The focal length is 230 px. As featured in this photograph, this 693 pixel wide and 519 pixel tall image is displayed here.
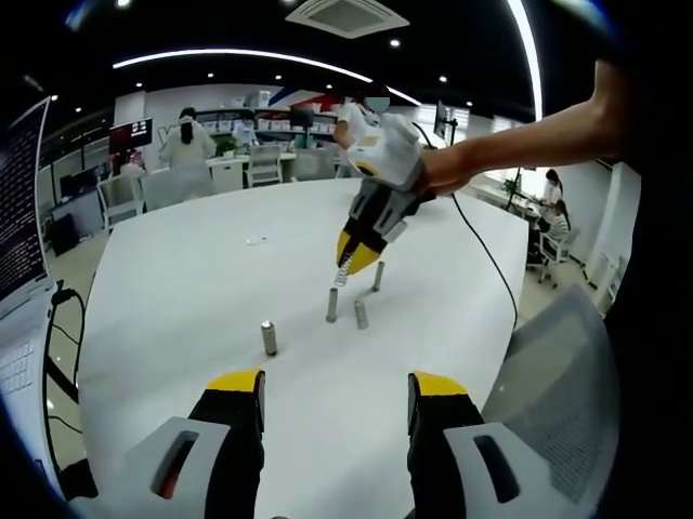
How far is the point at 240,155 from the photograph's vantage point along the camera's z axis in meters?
2.979

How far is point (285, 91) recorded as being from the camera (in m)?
4.489

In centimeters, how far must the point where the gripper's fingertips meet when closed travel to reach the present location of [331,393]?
15.4

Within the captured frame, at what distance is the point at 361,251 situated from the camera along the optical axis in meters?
0.284

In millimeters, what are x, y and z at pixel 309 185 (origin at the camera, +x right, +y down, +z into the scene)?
(-177, -465, 1184)

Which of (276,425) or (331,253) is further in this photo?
(331,253)

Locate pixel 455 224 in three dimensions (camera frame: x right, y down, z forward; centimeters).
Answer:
(48.1, -19.5, 87.1)

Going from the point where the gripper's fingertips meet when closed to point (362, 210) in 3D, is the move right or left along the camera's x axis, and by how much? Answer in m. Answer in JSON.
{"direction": "right", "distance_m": 0.023}

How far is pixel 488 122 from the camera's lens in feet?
12.732

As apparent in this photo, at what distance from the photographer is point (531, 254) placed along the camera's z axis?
2.428m

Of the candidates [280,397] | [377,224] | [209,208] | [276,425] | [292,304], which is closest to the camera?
[276,425]

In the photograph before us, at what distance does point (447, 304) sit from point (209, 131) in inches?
226.84

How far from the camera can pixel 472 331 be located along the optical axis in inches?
13.63

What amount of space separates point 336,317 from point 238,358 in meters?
0.161

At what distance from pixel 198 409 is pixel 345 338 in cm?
26.9

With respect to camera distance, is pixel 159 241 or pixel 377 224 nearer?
pixel 377 224

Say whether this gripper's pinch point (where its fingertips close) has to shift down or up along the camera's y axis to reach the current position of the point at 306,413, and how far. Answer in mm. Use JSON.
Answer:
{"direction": "down", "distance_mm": 99}

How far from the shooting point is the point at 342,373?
10.54 inches

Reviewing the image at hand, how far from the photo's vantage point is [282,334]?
0.311 meters

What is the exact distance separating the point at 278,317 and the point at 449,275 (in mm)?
394

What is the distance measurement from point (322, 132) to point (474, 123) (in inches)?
155.79

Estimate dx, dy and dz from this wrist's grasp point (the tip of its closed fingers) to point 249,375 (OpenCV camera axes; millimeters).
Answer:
(-46, -10, -23)

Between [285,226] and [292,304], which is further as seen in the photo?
[285,226]

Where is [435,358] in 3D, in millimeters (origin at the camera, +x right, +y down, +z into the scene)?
(137, 128, 296)

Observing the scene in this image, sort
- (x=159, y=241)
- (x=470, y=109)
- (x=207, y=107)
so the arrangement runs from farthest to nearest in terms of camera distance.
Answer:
(x=470, y=109) > (x=207, y=107) > (x=159, y=241)

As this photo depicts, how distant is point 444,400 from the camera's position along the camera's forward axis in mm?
75

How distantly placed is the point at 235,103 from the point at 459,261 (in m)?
5.933
